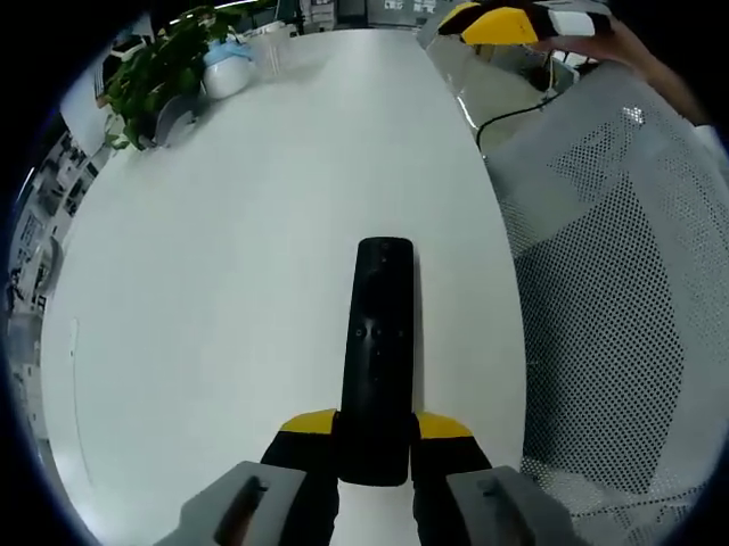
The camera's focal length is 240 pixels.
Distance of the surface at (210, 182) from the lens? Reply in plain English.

The distance between the lens and the surface at (210, 182) is 20.3 cm.

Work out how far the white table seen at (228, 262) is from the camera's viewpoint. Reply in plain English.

From the viewpoint of this photo, the white table seen at (228, 262) is 17.0 cm away.

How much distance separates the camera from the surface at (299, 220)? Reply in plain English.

Measured from the camera, the surface at (299, 220) is 18.3 cm away.

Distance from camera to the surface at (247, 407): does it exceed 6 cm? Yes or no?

yes

